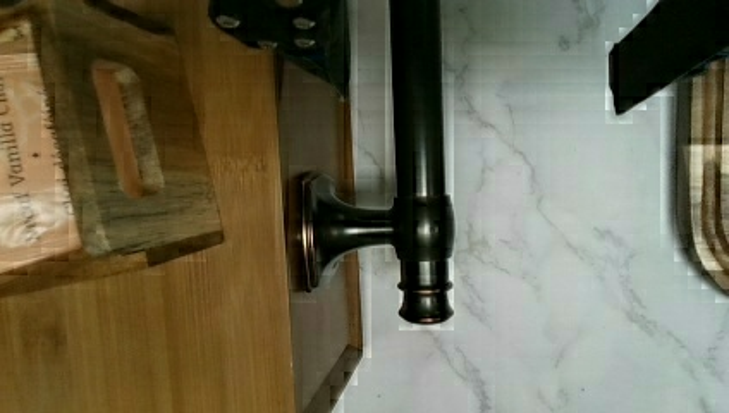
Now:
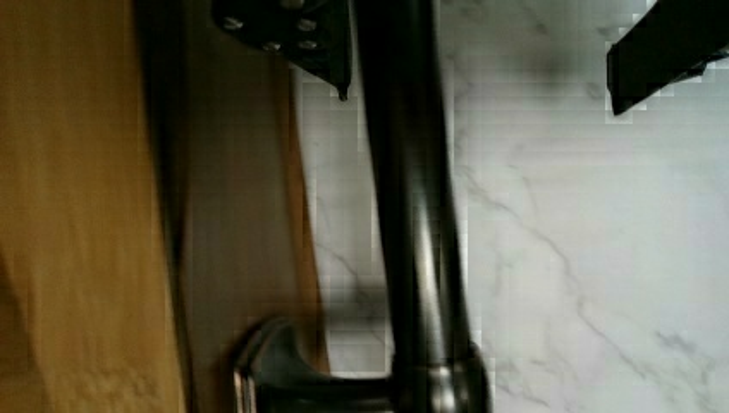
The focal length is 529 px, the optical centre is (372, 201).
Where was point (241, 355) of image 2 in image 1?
[305, 178]
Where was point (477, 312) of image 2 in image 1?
[464, 202]
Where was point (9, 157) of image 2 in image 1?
[197, 38]
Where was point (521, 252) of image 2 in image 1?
[501, 160]
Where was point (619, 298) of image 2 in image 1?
[569, 199]
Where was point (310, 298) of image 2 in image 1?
[347, 176]
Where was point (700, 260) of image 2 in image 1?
[631, 175]
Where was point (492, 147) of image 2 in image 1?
[487, 81]
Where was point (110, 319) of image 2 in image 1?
[245, 129]
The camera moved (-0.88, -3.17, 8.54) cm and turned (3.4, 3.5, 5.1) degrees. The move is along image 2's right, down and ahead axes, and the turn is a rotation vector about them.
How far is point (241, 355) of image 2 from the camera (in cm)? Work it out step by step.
Match in image 1: (305, 178)
Lens distortion: small
With the camera's turn undone = (305, 178) rotated by (-3.4, -3.5, -5.1) degrees = (272, 217)
Shift in y = 217 - 355 = -138 px
Pixels from centre = 217 - 201 = 16 px
Depth = (focal length * move down - pixels from centre * move ahead) / shift = (529 * (-3.17) - 16 * 8.54) / (-138) = (-1676.93 - 136.64) / (-138) = -1813.57 / (-138) = 13.1 cm
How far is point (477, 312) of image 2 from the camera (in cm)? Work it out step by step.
Match in image 1: (464, 202)
Lens distortion: small
With the camera's turn undone = (464, 202) rotated by (-3.4, -3.5, -5.1) degrees = (432, 227)
Shift in y = 227 - 312 = -85 px
Pixels from centre = 227 - 201 = 26 px
Depth = (focal length * move down - pixels from centre * move ahead) / shift = (529 * (-3.17) - 26 * 8.54) / (-85) = (-1676.93 - 222.04) / (-85) = -1898.97 / (-85) = 22.3 cm
